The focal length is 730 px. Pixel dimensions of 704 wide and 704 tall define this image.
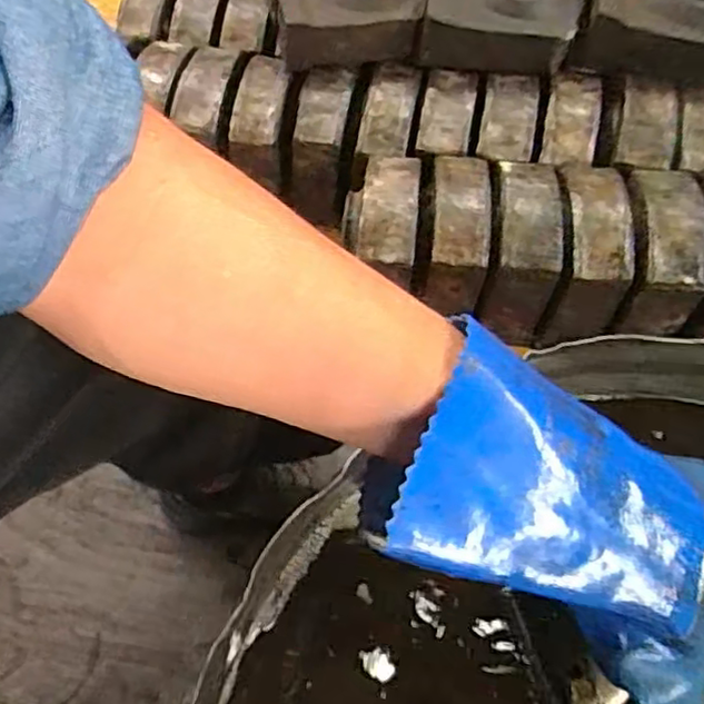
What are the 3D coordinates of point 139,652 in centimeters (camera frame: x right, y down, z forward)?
(-22.3, 31.5, 74.1)

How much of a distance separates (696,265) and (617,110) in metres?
0.230

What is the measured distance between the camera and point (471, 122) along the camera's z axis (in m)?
0.924

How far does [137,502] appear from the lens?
818 mm

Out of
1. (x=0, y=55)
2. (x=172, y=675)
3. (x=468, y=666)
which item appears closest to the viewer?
(x=0, y=55)

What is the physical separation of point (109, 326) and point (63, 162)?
0.219 ft

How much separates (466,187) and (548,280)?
0.478 feet

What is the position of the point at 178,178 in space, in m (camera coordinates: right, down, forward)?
(-0.064, -0.064, 0.263)

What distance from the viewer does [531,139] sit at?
91.1 centimetres

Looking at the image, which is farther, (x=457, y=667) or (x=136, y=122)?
(x=457, y=667)

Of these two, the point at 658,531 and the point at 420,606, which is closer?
the point at 658,531

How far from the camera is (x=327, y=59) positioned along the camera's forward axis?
0.950 meters

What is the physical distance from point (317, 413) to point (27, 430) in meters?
0.162

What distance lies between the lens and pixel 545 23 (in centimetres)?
90.9

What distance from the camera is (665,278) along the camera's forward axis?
2.659 ft

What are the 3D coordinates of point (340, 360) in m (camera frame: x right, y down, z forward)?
(-0.005, 0.003, 0.276)

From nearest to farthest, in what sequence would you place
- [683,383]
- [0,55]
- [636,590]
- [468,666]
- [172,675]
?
[0,55]
[636,590]
[468,666]
[683,383]
[172,675]

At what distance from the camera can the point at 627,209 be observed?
0.844 m

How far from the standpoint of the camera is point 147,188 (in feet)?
0.844

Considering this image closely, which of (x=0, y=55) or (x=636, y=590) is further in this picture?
(x=636, y=590)

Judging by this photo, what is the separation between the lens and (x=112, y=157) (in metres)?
0.242

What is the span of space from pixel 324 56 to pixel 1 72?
0.790 metres

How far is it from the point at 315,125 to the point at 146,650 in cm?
64.6
